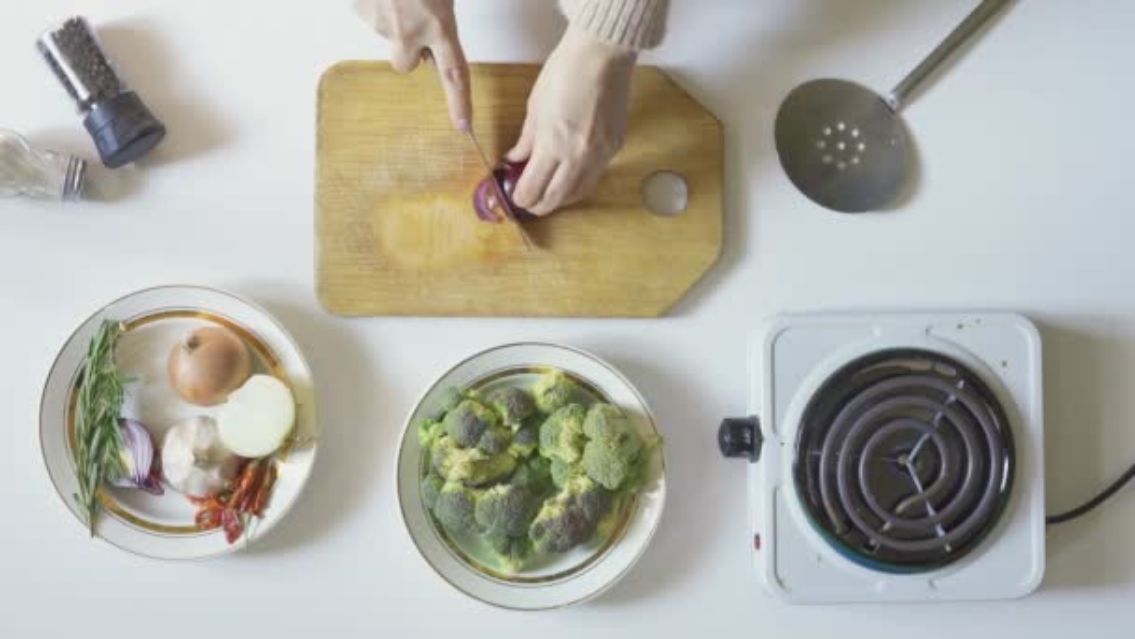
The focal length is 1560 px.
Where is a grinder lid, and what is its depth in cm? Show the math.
Position in the image: (124, 129)
Edge pixels: (84, 118), (161, 139)
Size in pixels = √((161 − 84)² + (139 − 118)²) = 80 px
Physical size ≈ 6.1 cm
Distance = focal length × physical size / size in pixels = 1560 × 6.1 / 80 = 119.0 cm
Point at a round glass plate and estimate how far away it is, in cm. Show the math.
Position in the image: (167, 410)
Edge pixels: (133, 552), (208, 288)
Size in pixels = √((208 − 133)² + (552 − 288)²) = 274 px
Physical size ≈ 21.3 cm
Distance = focal length × physical size / size in pixels = 1560 × 21.3 / 274 = 121.3 cm
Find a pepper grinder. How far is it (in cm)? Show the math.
Position in the image: (99, 94)
Edge pixels: (56, 27), (140, 156)
Size in pixels = √((140 − 56)² + (156 − 27)²) = 154 px
Physical size ≈ 11.8 cm
Distance = focal length × physical size / size in pixels = 1560 × 11.8 / 154 = 119.5 cm
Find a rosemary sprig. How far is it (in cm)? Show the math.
Position in the image: (98, 421)
Edge pixels: (92, 535), (107, 320)
Size in pixels = √((107 − 92)² + (535 − 320)²) = 216 px
Physical size ≈ 16.4 cm
Distance = focal length × physical size / size in pixels = 1560 × 16.4 / 216 = 118.4 cm
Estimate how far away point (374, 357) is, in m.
1.244
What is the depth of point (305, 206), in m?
1.242
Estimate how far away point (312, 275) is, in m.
1.242
